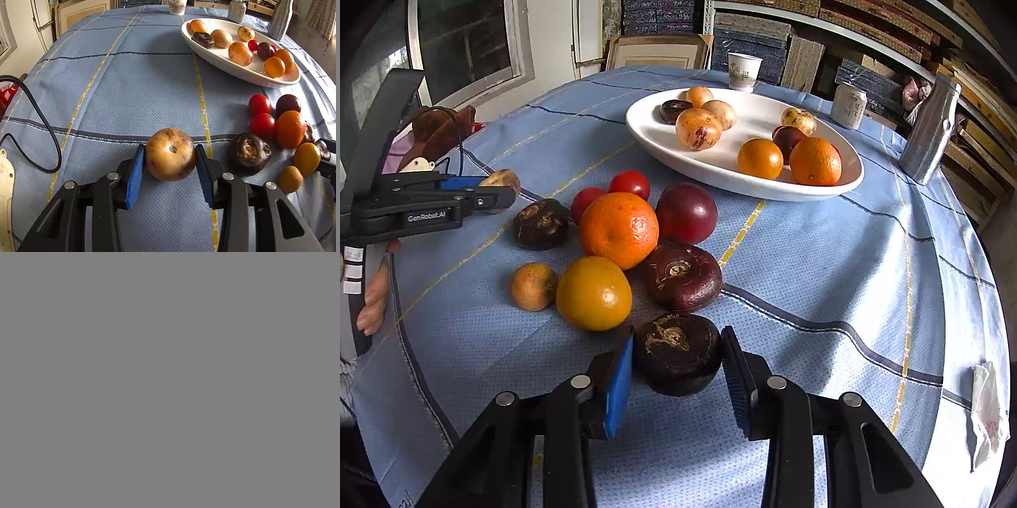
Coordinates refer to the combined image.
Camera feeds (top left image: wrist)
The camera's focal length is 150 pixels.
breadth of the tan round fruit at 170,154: 4 cm
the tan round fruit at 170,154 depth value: 10 cm
